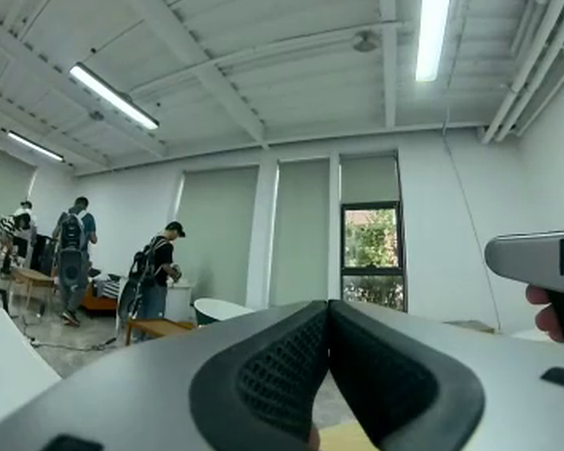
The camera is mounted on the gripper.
Looking at this photo, what's the depth of the surface at (332,158)? I need it in meters.
Roughly 3.18 m from the viewpoint.
Verify: the surface at (207,137) has smaller depth from the camera than the surface at (372,195).
No
Which of the surface at (368,112) and the surface at (303,190) is at the front, depth-wise?
I'd say the surface at (368,112).
Between the surface at (301,231) and the surface at (266,83), which is further from where the shot was taken?
The surface at (301,231) sits farther back.
